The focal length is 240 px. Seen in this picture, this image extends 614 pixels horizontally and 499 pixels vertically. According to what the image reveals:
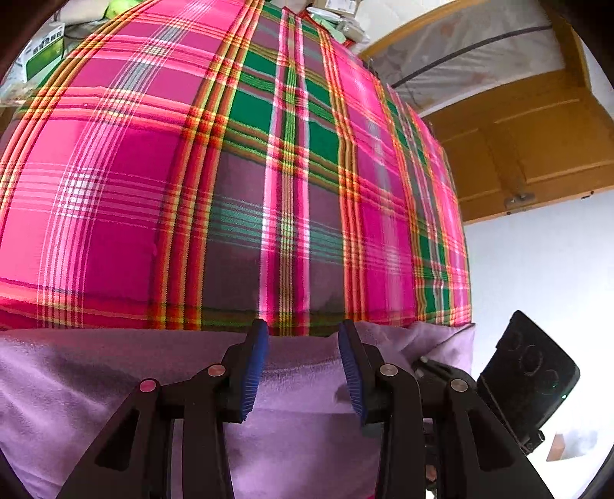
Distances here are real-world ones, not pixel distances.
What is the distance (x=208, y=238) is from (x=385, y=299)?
176mm

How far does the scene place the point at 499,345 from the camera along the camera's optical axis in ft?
0.414

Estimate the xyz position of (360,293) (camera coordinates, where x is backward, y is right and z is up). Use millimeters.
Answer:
(-205, 48, -26)

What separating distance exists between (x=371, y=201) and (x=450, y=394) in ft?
0.690

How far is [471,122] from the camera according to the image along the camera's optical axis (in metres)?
1.096

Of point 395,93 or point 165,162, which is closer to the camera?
point 165,162

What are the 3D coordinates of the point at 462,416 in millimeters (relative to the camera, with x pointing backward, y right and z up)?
(-50, 49, -47)

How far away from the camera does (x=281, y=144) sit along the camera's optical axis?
0.176 meters

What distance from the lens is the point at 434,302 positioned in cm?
30.8

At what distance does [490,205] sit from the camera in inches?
36.77

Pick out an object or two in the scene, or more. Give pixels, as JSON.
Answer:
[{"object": "wooden wardrobe", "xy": [537, 134]}, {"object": "purple fleece garment", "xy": [114, 376]}]

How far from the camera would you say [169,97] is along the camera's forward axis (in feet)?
0.386

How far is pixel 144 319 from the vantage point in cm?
10.1

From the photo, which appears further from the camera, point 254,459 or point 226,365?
point 254,459

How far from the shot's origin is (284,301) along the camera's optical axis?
157 mm

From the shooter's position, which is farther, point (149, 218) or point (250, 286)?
point (250, 286)

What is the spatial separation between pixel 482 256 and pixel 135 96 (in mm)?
1564

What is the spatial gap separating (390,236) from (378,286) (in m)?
0.066
